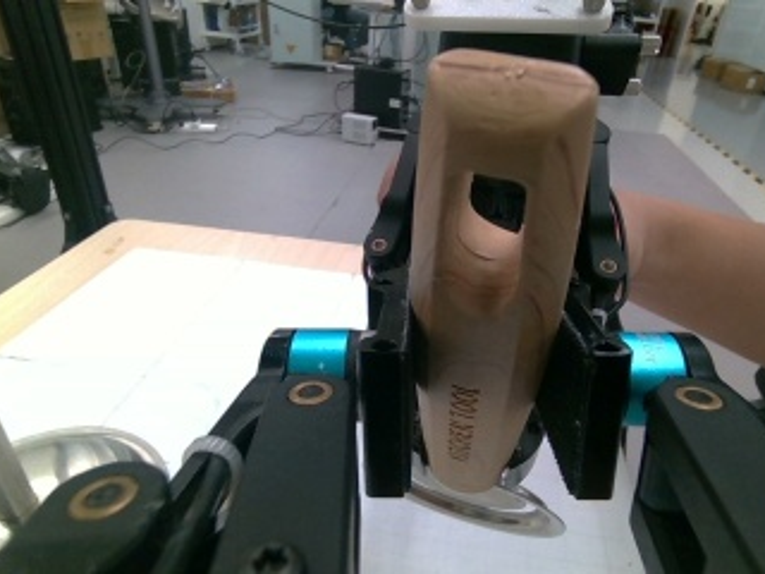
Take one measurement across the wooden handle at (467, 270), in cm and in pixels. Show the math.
Real span ≈ 2.5 cm
Edges: (411, 263), (565, 283)
Span in pixels = √((565 - 411)² + (283 - 263)²) = 155 px
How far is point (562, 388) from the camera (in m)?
0.087
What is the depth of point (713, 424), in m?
0.065
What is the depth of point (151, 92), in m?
3.209
